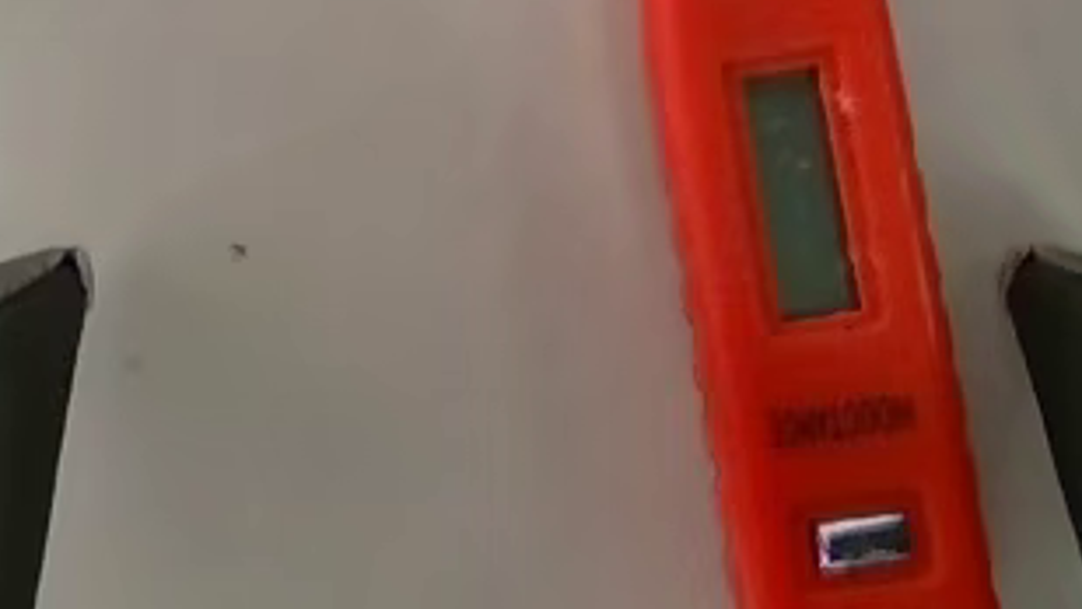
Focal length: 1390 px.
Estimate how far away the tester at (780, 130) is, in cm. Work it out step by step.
True span ≈ 1.7 cm
Edge pixels: (663, 151), (905, 108)
Span in pixels = sqrt((905 - 663)^2 + (151 - 108)^2) = 246 px
Distance = focal length * true span / span in pixels = 1390 * 1.7 / 246 = 9.6 cm
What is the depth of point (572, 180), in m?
0.102
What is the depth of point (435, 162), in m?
0.102
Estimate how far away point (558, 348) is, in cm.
10.2
